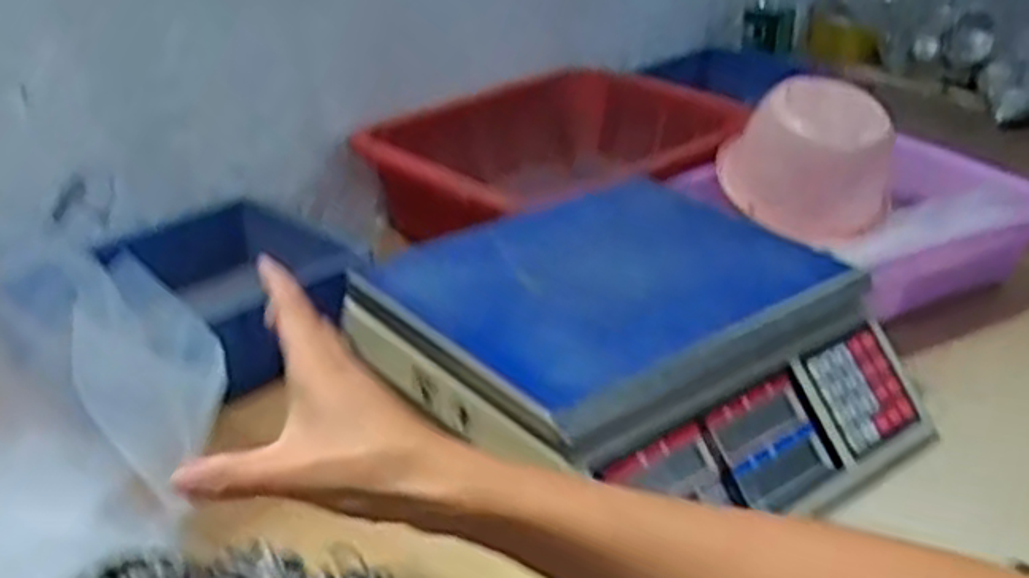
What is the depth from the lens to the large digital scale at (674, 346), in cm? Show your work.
Edge pixels: (346, 293), (935, 429)
Physical size across the line of sight: about 41.2 cm
Size in pixels = sqrt((935 - 346)^2 + (429 - 293)^2) = 604 px
Focal length: about 1040 px
Depth = focal length * physical size / size in pixels = 1040 * 41.2 / 604 = 70.9 cm
